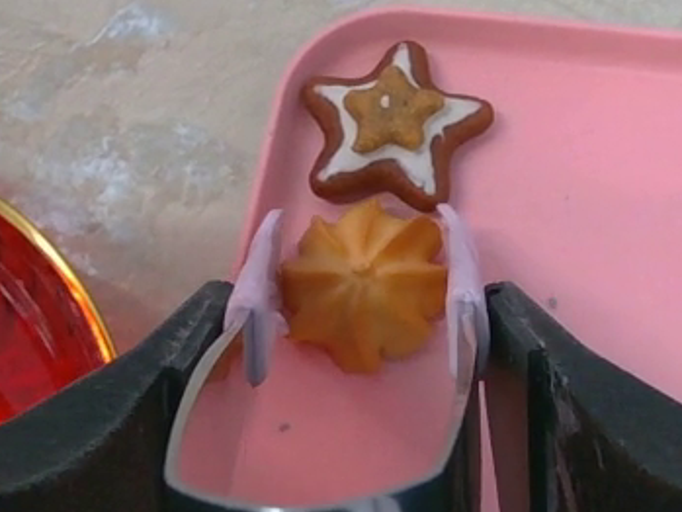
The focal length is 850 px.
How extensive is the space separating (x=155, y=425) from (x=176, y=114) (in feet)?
0.557

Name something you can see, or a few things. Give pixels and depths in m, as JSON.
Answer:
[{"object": "orange rosette biscuit", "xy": [364, 286], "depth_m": 0.183}, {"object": "star biscuit", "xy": [399, 122], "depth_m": 0.222}]

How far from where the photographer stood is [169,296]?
0.746 feet

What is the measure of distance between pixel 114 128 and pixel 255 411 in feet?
0.310

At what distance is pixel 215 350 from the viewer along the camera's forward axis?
0.118 m

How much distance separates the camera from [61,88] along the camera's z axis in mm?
254

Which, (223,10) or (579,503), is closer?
(579,503)

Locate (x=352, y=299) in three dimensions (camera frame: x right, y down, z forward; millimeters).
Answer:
(3, 9, 184)

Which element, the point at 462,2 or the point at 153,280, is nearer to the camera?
the point at 153,280

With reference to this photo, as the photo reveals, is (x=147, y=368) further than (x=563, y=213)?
No

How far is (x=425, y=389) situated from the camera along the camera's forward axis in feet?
0.690

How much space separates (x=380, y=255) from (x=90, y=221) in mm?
96

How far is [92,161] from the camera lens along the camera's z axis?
244 millimetres

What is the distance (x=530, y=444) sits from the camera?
10.4 cm

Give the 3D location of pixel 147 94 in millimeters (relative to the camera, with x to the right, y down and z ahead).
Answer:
(-57, -48, 250)

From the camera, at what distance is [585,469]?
0.260ft

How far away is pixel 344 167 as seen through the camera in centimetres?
22.1

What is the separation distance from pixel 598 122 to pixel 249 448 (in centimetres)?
12.6
